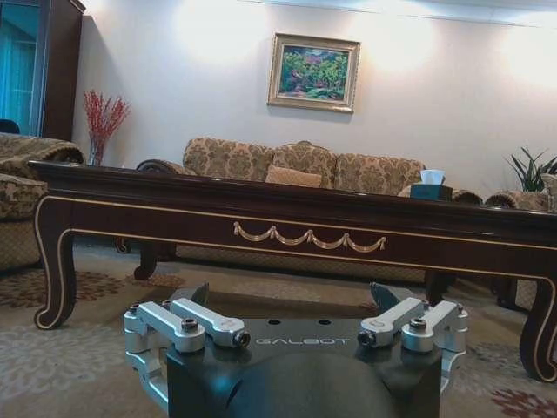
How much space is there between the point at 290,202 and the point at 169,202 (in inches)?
14.21

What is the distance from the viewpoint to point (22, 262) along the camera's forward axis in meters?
1.56

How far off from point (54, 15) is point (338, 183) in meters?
2.73

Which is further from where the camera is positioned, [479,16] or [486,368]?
[479,16]

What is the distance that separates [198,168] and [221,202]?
6.243ft

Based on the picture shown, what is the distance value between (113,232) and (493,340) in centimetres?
146.2

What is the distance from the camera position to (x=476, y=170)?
3097mm

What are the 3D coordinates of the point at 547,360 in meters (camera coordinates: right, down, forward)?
(0.833, 0.451, 1.024)

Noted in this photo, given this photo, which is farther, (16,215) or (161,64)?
(161,64)

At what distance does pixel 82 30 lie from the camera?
3.17 metres

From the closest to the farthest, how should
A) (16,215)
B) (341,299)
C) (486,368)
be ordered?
(486,368)
(16,215)
(341,299)

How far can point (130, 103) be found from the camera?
316.5 cm

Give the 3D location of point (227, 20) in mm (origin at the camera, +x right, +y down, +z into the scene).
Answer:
(-425, -1775, 3146)

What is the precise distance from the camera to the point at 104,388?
0.77 meters

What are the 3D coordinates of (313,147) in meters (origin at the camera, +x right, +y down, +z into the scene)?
(0.346, -0.547, 2.927)

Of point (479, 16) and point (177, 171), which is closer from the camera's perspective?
point (177, 171)

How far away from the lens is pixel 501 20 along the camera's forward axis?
10.116 ft

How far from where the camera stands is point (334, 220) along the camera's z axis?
101.5cm

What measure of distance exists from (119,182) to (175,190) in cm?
16.7

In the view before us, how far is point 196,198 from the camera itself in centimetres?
101.6

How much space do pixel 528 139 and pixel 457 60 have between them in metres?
0.98

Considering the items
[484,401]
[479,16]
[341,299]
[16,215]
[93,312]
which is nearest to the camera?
[484,401]

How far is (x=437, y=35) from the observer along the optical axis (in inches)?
122.04
